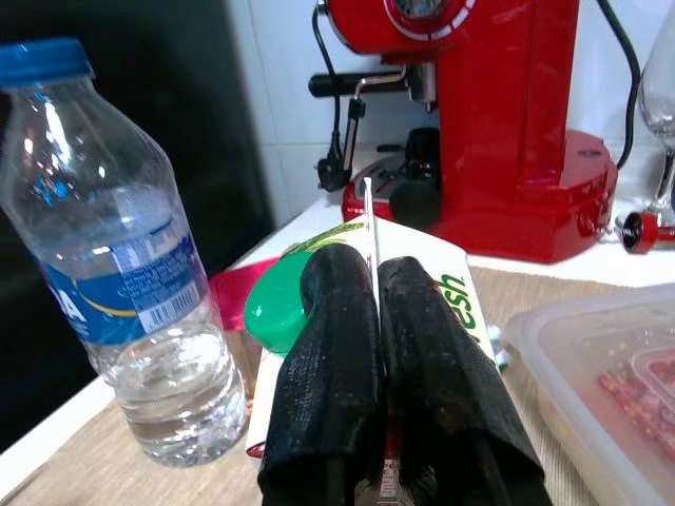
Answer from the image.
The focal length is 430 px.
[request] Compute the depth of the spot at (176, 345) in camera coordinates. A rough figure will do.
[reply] ~20 cm
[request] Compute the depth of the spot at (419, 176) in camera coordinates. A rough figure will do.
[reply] ~46 cm
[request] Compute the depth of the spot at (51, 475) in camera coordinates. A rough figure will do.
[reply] ~24 cm
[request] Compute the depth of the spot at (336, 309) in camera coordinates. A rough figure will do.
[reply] ~7 cm
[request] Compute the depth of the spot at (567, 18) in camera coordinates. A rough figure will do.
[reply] ~32 cm
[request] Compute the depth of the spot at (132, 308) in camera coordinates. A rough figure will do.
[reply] ~17 cm
